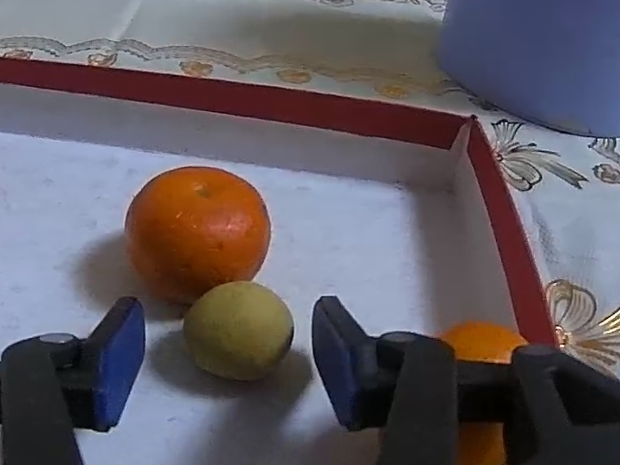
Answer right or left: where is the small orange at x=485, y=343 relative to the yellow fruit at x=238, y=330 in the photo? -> right
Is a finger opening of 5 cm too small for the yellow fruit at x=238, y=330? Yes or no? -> No
